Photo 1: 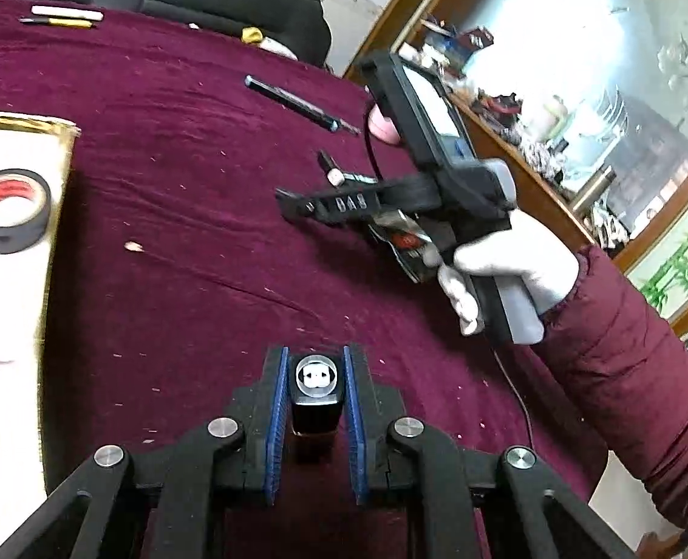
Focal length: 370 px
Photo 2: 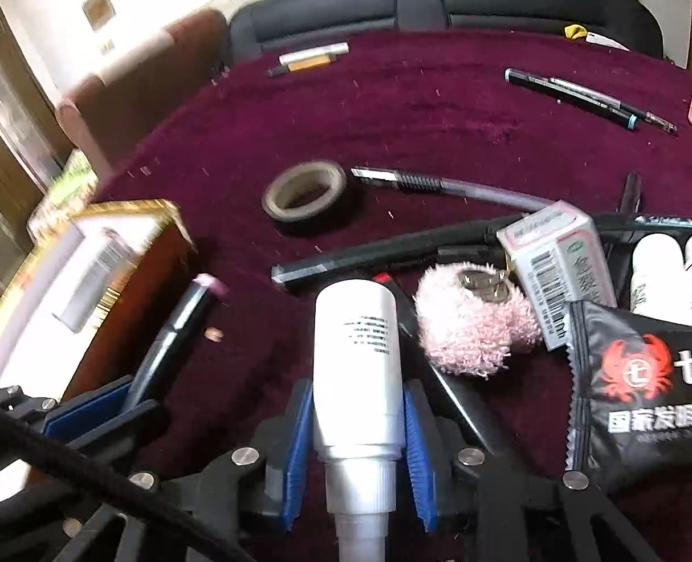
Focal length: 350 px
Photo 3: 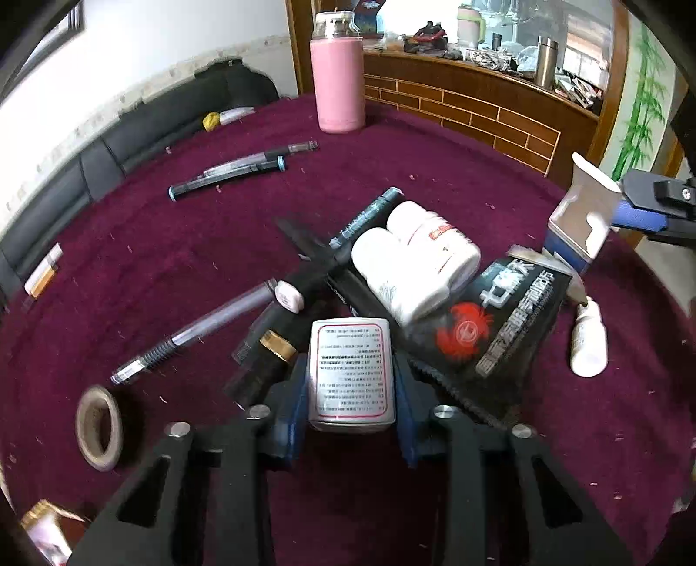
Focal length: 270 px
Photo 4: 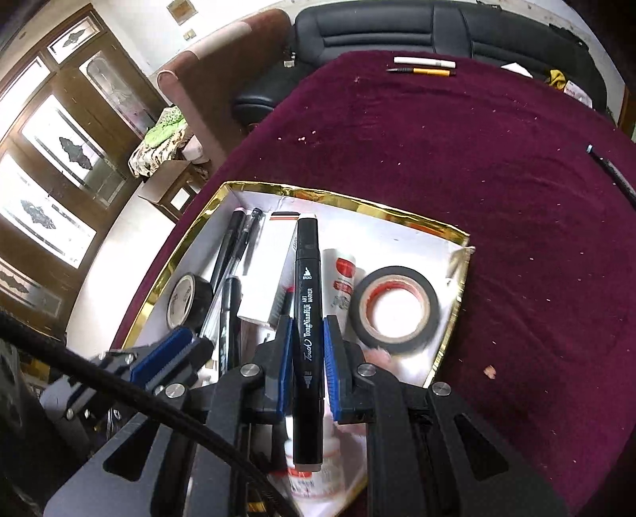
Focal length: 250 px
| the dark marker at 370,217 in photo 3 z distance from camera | 17.0 cm |
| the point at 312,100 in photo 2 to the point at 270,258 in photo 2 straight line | 24.3 cm |
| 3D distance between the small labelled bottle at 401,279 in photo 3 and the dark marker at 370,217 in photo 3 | 5.6 cm |
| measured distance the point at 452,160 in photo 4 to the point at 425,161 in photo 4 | 3.1 cm |
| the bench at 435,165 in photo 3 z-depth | 25.5 cm |
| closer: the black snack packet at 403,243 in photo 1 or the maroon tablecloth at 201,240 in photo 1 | the maroon tablecloth |
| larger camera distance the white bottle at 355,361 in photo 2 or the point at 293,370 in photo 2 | the point at 293,370 in photo 2 |
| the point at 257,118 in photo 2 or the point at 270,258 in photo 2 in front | the point at 270,258 in photo 2 |
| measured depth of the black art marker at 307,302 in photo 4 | 11.9 cm |
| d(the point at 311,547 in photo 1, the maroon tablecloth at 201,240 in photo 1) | 19.7 cm |
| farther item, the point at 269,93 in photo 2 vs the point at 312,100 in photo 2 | the point at 269,93 in photo 2 |
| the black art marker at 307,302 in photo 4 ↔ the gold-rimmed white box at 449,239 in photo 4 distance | 9.7 cm |
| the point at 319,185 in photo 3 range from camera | 23.9 cm |
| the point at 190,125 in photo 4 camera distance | 95.4 cm |
